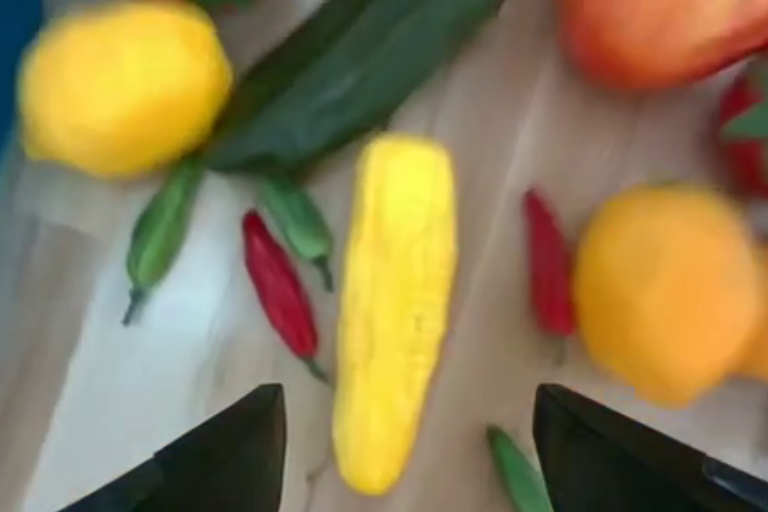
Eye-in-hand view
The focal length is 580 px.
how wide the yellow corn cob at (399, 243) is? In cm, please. 3.4 cm.
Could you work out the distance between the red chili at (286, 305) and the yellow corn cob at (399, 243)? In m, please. 0.049 m.
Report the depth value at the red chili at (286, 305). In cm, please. 20.4 cm.
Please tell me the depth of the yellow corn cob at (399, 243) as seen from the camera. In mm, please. 181 mm.
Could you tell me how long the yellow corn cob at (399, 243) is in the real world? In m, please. 0.118 m.
